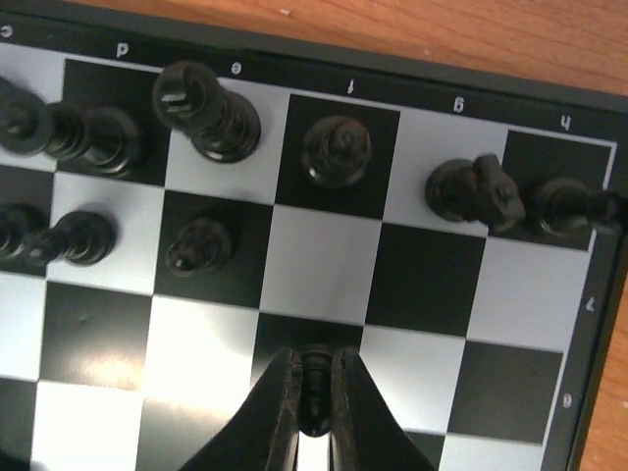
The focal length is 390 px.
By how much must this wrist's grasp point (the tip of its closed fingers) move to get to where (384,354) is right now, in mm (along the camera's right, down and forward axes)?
(20, 4, 21)

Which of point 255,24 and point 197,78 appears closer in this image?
point 197,78

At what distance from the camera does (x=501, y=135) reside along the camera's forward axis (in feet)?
0.36

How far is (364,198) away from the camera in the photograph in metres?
0.11

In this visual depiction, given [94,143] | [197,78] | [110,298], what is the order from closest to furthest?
1. [197,78]
2. [94,143]
3. [110,298]

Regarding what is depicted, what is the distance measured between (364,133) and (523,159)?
0.196 ft

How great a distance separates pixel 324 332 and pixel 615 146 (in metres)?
0.10

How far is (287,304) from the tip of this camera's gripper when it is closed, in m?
0.02

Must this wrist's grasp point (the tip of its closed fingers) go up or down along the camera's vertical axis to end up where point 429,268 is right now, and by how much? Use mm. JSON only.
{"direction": "up", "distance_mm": 22}

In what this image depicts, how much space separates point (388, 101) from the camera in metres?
0.11

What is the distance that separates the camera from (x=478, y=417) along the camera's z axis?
0.392 ft

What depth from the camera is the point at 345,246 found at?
4.42 inches

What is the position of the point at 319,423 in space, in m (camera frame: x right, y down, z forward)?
(0.001, 0.045, 0.090)

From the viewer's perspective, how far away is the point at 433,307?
0.377 feet

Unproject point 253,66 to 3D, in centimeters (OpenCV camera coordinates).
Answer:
(-1.7, -4.6, 10.6)

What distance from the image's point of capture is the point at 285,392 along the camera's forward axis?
0.07 m

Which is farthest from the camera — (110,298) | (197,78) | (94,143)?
(110,298)

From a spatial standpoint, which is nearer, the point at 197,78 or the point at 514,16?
the point at 197,78

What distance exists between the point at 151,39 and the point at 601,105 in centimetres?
12.9

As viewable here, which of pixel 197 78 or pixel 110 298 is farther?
pixel 110 298

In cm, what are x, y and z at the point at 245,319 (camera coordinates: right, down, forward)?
(-2.0, 2.5, 11.4)

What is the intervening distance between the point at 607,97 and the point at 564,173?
0.081 feet

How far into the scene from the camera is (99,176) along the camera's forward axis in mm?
109

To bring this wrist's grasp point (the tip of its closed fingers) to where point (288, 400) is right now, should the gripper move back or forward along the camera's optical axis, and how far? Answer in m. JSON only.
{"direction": "back", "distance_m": 0.030}

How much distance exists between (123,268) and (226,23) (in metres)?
0.08

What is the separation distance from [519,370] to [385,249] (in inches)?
2.26

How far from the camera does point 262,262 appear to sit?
0.11m
